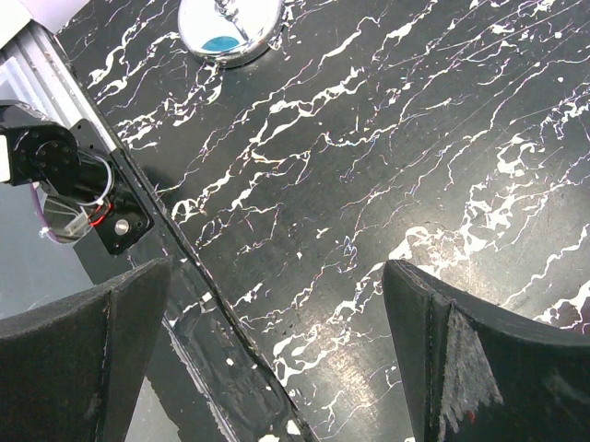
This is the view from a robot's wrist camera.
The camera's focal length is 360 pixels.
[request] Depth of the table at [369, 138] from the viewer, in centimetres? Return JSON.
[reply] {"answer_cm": 39.3}
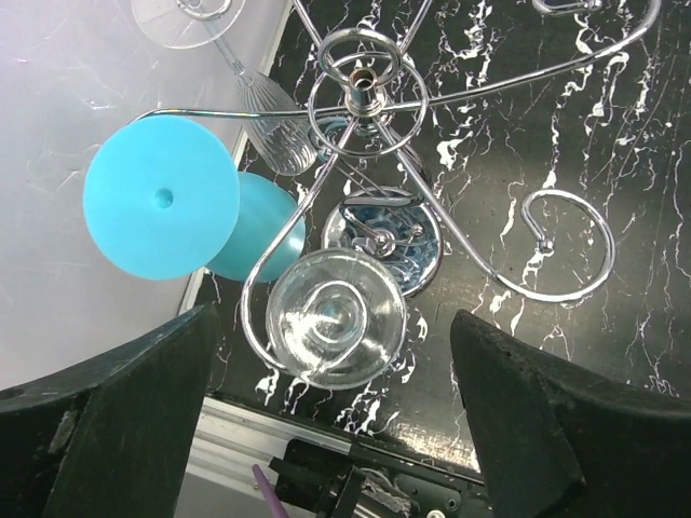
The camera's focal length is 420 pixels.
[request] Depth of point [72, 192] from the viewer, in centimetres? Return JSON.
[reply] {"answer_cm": 34.9}
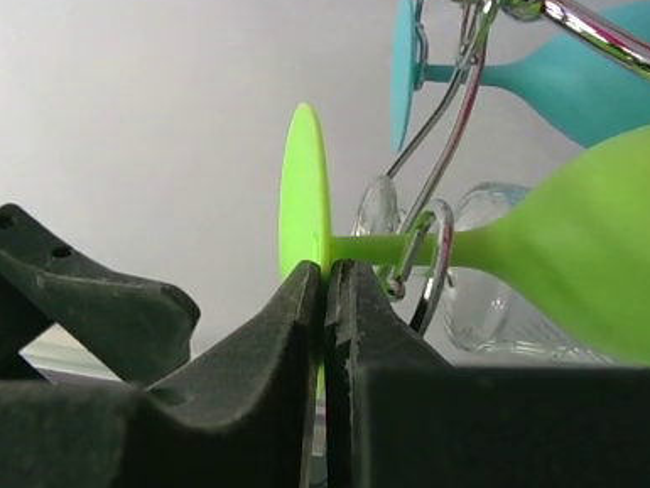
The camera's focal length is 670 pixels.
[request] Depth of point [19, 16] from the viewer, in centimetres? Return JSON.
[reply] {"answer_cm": 49.5}
